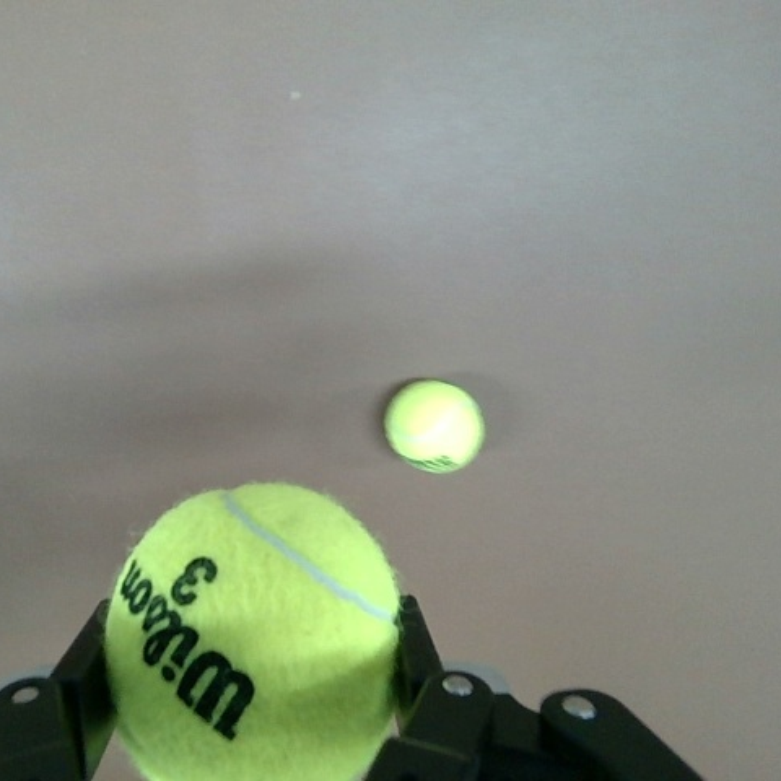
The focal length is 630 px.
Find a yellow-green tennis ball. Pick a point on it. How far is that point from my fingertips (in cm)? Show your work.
Where the fingertips would meet: at (258, 622), depth: about 16.4 cm
Yellow-green tennis ball: at (251, 630), depth: about 11.7 cm
Forward = object depth - fingertip depth = 11.7 - 16.4 = -4.7 cm
Right of the fingertips: about 0.2 cm
Down from the fingertips: about -1.6 cm
Total distance = sqrt(forward^2 + right^2 + down^2) = sqrt((-4.7)^2 + 0.2^2 + (-1.6)^2) = 5.0 cm
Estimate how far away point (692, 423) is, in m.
0.493
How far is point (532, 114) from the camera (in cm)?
43.7
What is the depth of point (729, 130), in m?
0.431
